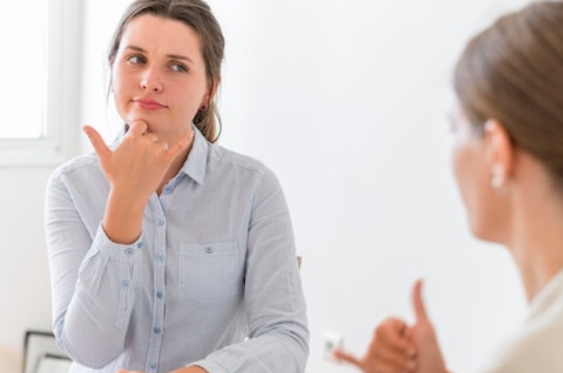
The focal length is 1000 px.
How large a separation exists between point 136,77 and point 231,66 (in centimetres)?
137

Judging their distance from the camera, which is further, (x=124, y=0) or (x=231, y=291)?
(x=124, y=0)

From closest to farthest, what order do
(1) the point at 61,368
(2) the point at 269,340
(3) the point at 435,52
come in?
(2) the point at 269,340 < (3) the point at 435,52 < (1) the point at 61,368

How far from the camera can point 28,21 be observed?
385cm

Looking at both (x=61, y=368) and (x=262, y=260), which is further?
(x=61, y=368)

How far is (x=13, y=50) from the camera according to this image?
12.6 feet

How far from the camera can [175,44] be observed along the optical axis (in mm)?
1978

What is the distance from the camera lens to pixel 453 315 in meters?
2.58

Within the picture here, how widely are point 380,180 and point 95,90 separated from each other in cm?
146

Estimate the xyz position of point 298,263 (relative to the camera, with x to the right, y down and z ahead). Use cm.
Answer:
(3, 15, 194)

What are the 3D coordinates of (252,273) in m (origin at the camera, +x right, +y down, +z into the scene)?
(-0.05, 0.16, 1.88)

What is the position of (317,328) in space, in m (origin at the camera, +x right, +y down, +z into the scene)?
(0.11, 0.43, 3.05)

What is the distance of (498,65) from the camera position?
3.31 ft

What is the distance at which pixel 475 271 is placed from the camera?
251 cm

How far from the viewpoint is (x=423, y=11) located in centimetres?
266

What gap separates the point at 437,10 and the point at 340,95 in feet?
1.41

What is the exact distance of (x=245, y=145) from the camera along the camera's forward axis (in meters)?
3.27

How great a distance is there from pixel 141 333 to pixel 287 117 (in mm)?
1360

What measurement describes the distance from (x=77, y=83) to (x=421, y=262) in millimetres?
1853

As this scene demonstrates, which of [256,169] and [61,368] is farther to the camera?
[61,368]

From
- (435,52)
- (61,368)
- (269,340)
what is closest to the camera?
(269,340)

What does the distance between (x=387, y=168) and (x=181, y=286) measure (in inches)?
41.6

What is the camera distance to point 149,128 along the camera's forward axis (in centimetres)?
194
